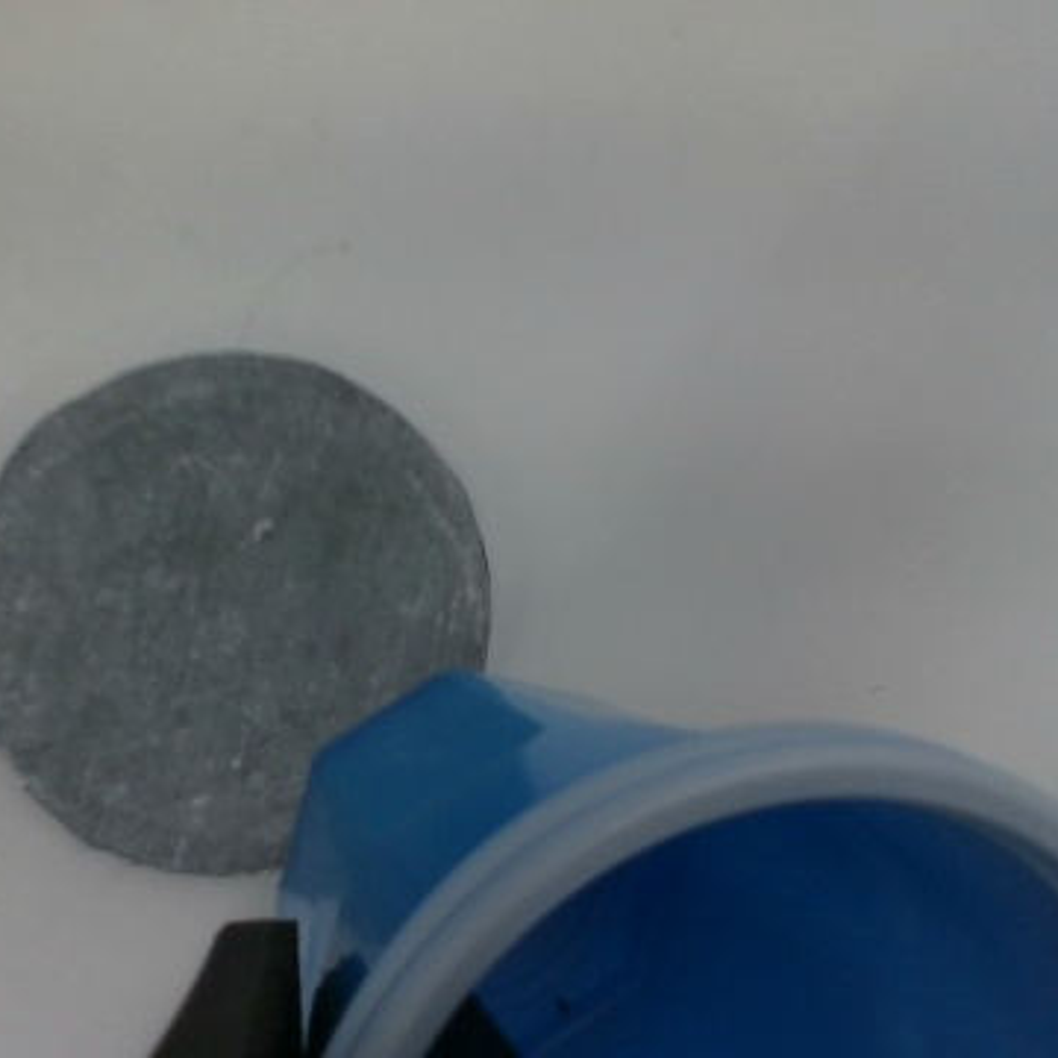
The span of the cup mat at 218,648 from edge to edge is 8.6 cm.
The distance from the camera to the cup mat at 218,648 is 21.9 cm.
